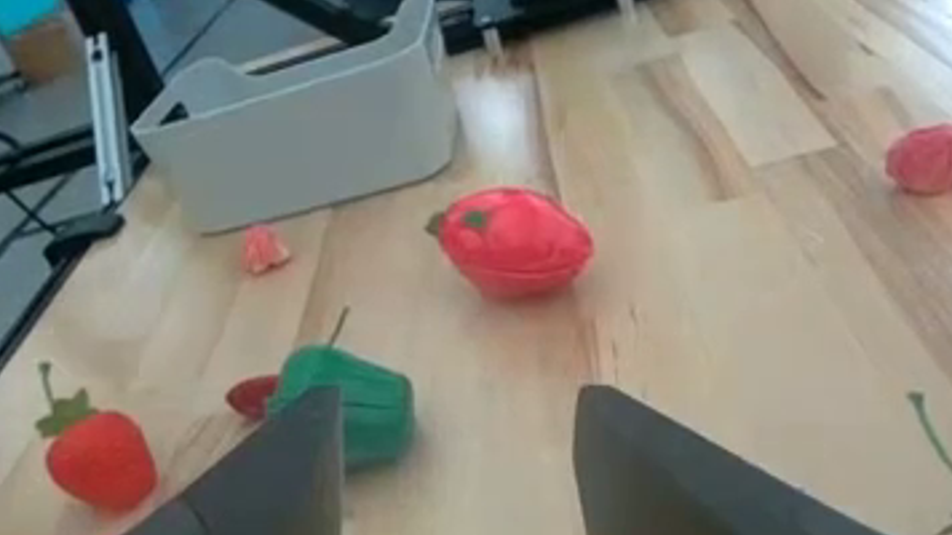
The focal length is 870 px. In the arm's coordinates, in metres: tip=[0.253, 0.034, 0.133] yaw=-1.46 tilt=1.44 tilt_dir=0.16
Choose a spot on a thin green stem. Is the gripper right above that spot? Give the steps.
Thin green stem: at (915, 397)
Spot straight below the gripper: below the image
Gap right in the image ≈ 0.115 m
Gap up in the image ≈ 0.134 m
Image right, in the arm's axes = (cos(yaw), sin(yaw)) = (cos(-1.46), sin(-1.46)) = (0.111, -0.994)
Image up, in the arm's axes = (-sin(yaw), cos(yaw)) = (0.994, 0.111)
Move = gap right × image right + gap up × image up = 0.115 × (0.111, -0.994) + 0.134 × (0.994, 0.111) = (0.146, -0.099) m
New position = tip + move = (0.253, 0.034) + (0.146, -0.099) = (0.399, -0.065) m
Length of the move = √(0.146² + (-0.099)²) = 0.176 m
Lined up (within 0.02 m)? 0.176 ≥ 0.02, so no
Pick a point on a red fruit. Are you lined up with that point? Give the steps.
Red fruit: at (512, 236)
Spot straight below the gripper: below the image
Gap right in the image ≈ 0.006 m
Gap up in the image ≈ 0.243 m
Image right, in the arm's axes = (cos(yaw), sin(yaw)) = (cos(-1.46), sin(-1.46)) = (0.111, -0.994)
Image up, in the arm's axes = (-sin(yaw), cos(yaw)) = (0.994, 0.111)
Move = gap right × image right + gap up × image up = 0.006 × (0.111, -0.994) + 0.243 × (0.994, 0.111) = (0.242, 0.021) m
New position = tip + move = (0.253, 0.034) + (0.242, 0.021) = (0.495, 0.055) m
Length of the move = √(0.242² + 0.021²) = 0.243 m
Lined up (within 0.02 m)? 0.243 ≥ 0.02, so no
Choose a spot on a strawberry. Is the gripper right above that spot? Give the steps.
Strawberry: at (102, 469)
Spot straight below the gripper: below the image
Gap right in the image ≈ -0.180 m
Gap up in the image ≈ 0.183 m
Image right, in the arm's axes = (cos(yaw), sin(yaw)) = (cos(-1.46), sin(-1.46)) = (0.111, -0.994)
Image up, in the arm's axes = (-sin(yaw), cos(yaw)) = (0.994, 0.111)
Move = gap right × image right + gap up × image up = -0.180 × (0.111, -0.994) + 0.183 × (0.994, 0.111) = (0.162, 0.199) m
New position = tip + move = (0.253, 0.034) + (0.162, 0.199) = (0.415, 0.233) m
Length of the move = √(0.162² + 0.199²) = 0.257 m
Lined up (within 0.02 m)? 0.257 ≥ 0.02, so no
